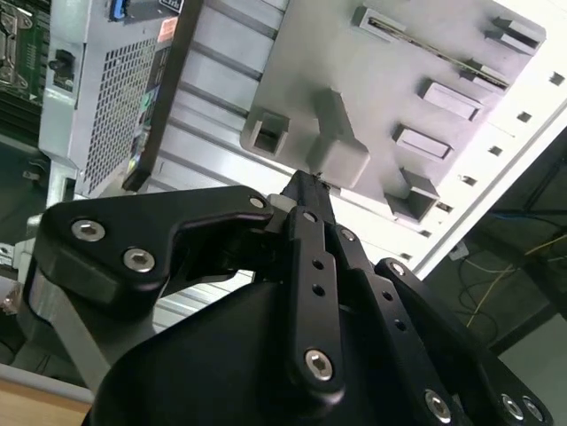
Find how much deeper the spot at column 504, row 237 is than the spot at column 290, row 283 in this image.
1272 mm
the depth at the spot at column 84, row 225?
73 mm
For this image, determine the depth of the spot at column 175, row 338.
64 mm
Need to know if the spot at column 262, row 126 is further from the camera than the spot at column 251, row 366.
yes
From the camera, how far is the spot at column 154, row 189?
406 mm
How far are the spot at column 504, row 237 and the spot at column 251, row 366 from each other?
1561 mm
